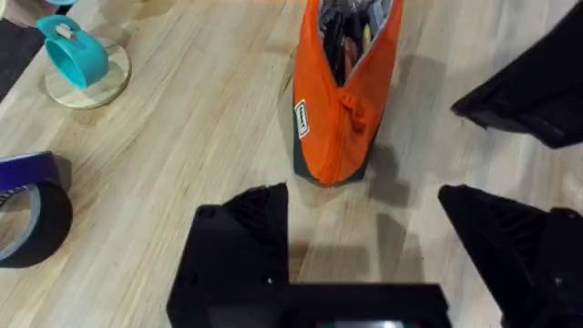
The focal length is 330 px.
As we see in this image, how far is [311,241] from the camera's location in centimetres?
34.5

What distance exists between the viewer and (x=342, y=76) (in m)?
0.375

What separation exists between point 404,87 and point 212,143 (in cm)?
23.8

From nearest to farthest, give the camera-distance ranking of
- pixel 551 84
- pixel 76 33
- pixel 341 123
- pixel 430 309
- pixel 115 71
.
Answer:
pixel 430 309 < pixel 551 84 < pixel 341 123 < pixel 76 33 < pixel 115 71

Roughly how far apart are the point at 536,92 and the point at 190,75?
36.5 centimetres

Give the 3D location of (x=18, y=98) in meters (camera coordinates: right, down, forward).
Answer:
(-0.328, -0.083, 0.403)

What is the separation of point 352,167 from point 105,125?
290mm

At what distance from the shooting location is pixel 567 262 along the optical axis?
0.131m

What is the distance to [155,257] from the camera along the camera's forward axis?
342 mm

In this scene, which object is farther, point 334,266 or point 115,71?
point 115,71

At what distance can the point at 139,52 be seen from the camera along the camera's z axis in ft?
1.385

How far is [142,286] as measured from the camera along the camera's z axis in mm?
333

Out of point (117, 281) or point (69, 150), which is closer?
point (117, 281)

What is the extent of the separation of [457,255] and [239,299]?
31.9cm

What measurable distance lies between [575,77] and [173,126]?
360mm

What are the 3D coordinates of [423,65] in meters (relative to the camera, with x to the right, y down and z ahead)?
(0.167, -0.127, 0.412)

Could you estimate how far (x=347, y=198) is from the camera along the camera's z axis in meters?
0.359

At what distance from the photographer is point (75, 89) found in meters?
0.395

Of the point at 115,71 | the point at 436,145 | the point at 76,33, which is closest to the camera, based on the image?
the point at 76,33

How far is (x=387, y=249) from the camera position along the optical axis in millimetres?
342

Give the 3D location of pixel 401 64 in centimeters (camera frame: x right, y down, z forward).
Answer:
(14.0, -12.8, 41.3)

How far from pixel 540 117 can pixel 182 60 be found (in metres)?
0.385
